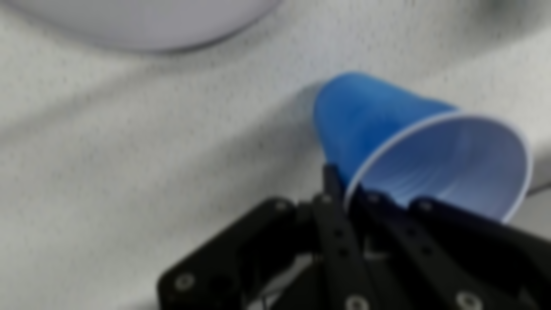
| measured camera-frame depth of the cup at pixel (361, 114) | 16 cm |
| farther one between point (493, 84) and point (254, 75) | point (493, 84) |
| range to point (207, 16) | 21 cm |
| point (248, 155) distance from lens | 29 cm |
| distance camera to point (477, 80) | 29 cm |
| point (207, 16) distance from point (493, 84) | 27 cm |
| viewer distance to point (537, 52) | 29 cm |
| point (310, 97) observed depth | 27 cm |
